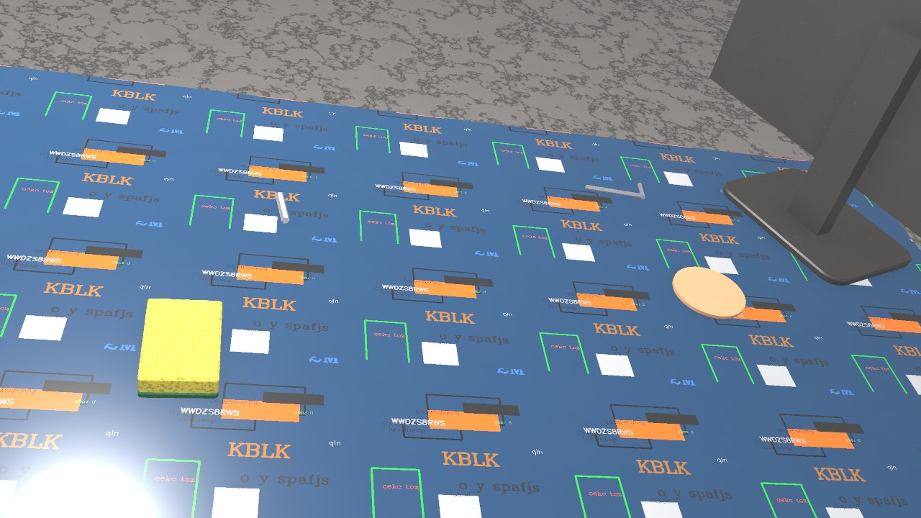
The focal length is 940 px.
Quick check: how far is the sponge at (180,349) from the monitor at (838,116)?
Answer: 82.9 centimeters.
Is the sponge at (180,349) located more distant from the camera compared to pixel (791,150)?
Answer: No.
Which of the coaster at (709,293) and pixel (265,58) is at the front, depth-wise?
Answer: The coaster at (709,293).
What is the depth value of the hex key at (618,191)?
Answer: 122.2 centimeters.
Tell me the distance from the viewpoint to the monitor at (838,116).
Answer: 116.5 centimeters.
How far is pixel (167,168) from the hex key at (618,191)?
Answer: 56.0 centimeters.
If you measured from the camera, would pixel (519,420) or pixel (167,168) be closer?
Answer: Pixel (519,420).
